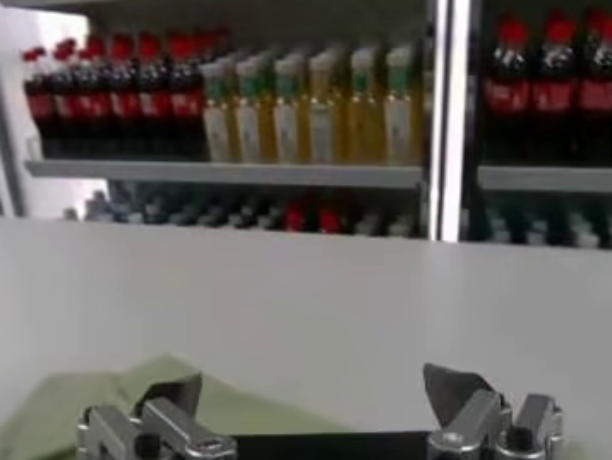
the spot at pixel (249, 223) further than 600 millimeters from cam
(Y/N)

Y.

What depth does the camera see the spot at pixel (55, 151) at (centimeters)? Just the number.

126.9

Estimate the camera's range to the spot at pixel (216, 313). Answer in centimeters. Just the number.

42.8

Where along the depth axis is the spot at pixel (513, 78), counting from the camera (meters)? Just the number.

0.957

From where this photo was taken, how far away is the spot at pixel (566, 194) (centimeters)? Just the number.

118.4

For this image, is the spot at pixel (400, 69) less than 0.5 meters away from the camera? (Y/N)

N.

